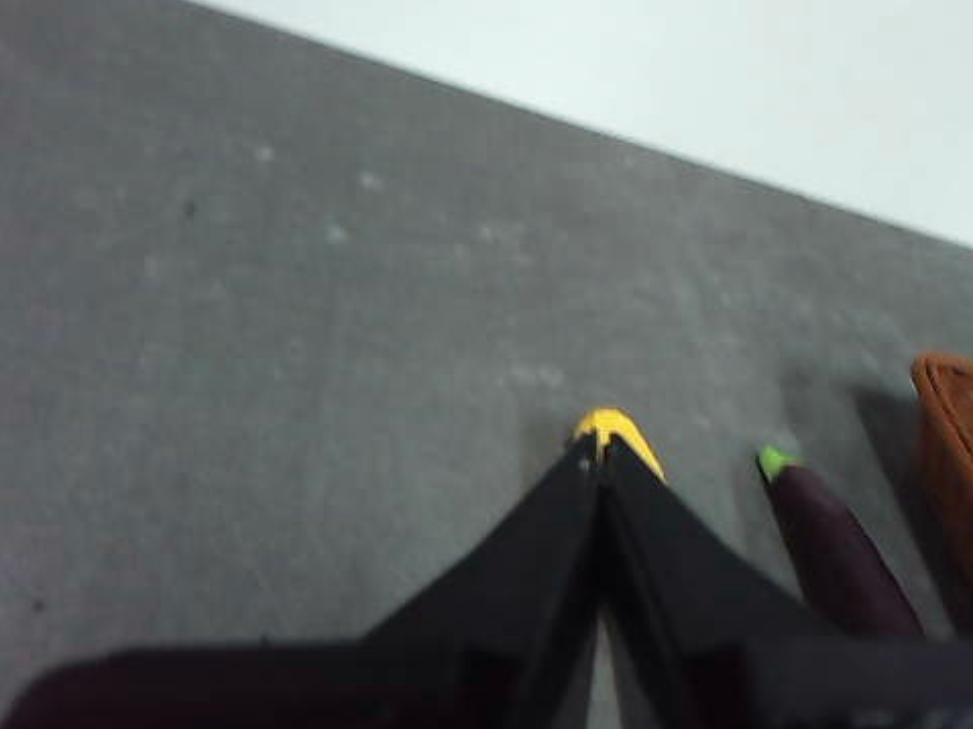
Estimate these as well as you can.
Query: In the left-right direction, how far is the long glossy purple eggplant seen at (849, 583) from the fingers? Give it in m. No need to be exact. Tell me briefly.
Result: 0.12 metres right, approximately.
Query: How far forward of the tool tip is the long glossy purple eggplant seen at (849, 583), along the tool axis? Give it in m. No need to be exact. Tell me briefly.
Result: Around 0.24 metres forward.
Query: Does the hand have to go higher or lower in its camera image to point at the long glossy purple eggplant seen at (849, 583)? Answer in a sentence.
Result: Move down in the image.
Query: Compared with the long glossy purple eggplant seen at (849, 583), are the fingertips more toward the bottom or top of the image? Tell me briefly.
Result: The fingertips are closer to the top edge than the long glossy purple eggplant seen at (849, 583).
